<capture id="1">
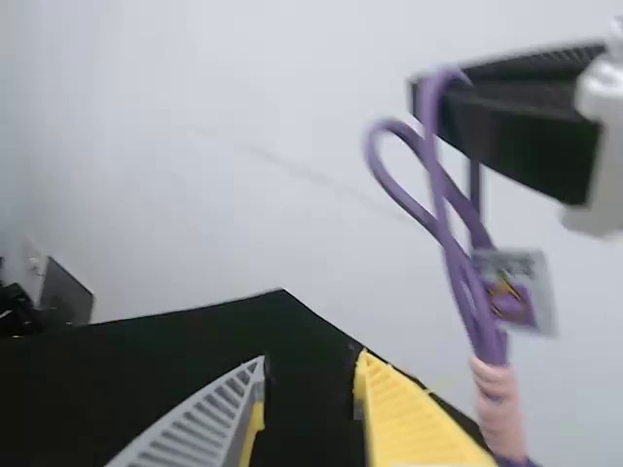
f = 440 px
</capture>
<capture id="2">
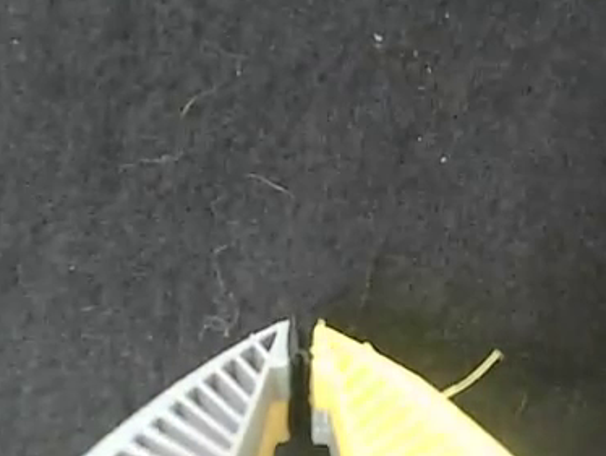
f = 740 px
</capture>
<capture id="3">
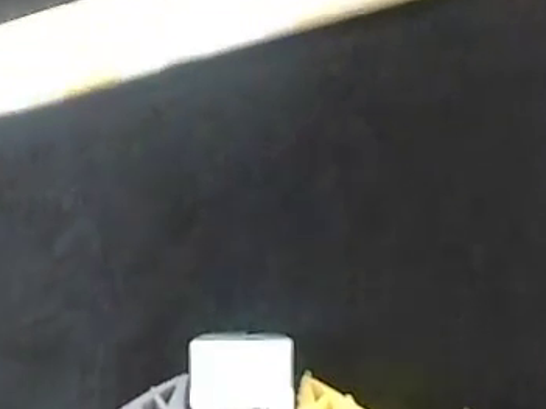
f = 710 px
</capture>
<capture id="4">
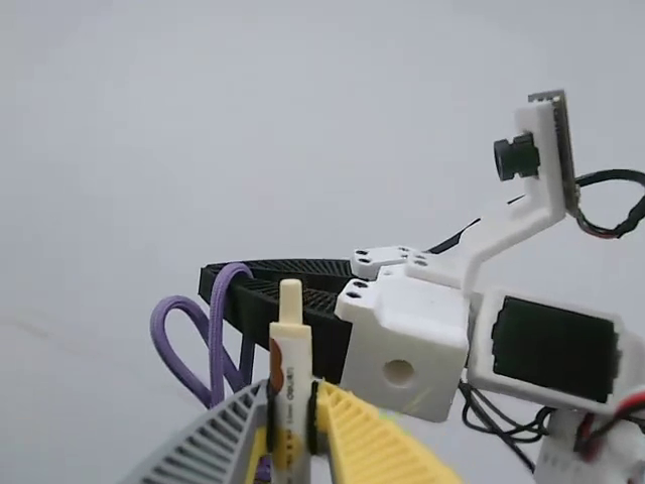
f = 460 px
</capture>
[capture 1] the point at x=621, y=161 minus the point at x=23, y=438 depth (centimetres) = -23.8
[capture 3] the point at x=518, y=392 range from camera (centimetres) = 19.1
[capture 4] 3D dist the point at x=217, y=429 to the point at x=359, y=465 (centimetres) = 3.1
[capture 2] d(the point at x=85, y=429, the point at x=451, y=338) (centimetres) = 7.5
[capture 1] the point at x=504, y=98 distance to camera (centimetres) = 12.9
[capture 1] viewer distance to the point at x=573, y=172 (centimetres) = 11.9
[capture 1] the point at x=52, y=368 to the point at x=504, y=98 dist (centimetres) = 41.7
